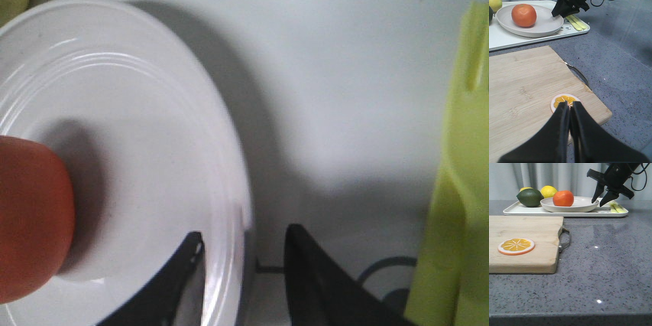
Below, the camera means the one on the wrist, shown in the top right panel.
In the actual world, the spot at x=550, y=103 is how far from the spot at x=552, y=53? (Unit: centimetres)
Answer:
roughly 15.1 cm
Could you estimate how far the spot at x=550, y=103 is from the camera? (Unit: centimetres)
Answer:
roughly 29.6 cm
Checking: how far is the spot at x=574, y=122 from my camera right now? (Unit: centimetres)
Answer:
roughly 10.3 cm
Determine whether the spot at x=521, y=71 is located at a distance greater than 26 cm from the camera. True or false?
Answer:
true
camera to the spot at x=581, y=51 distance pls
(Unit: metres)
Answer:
roughly 0.464 m
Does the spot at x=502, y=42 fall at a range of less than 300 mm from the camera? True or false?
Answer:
false
